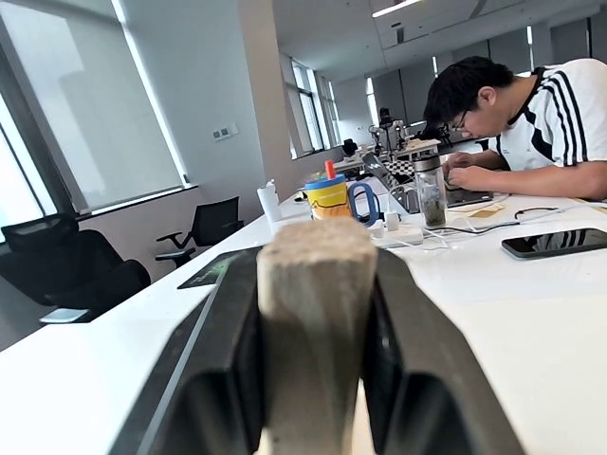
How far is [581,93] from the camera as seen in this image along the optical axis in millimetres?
653

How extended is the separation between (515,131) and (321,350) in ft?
3.33

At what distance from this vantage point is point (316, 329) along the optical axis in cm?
6.3

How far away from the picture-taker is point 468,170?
0.80m

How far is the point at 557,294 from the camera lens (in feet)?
1.16

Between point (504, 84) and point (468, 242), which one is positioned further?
point (504, 84)

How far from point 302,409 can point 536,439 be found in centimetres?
25.0

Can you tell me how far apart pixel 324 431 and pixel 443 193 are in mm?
661

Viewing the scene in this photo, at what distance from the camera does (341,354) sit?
65 mm

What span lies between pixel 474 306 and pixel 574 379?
0.427ft

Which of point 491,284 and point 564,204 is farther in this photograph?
point 564,204

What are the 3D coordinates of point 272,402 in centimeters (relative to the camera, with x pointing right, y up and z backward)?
(-0.9, -3.9, -7.0)

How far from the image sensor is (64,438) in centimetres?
32.8

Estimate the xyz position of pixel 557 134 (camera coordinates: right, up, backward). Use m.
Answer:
(0.612, 0.263, -0.704)

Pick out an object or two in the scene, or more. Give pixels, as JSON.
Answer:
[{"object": "tilted leg", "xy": [316, 284]}]

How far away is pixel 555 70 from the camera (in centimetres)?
72.6

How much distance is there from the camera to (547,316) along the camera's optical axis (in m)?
0.33

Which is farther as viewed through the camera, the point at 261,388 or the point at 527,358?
the point at 527,358
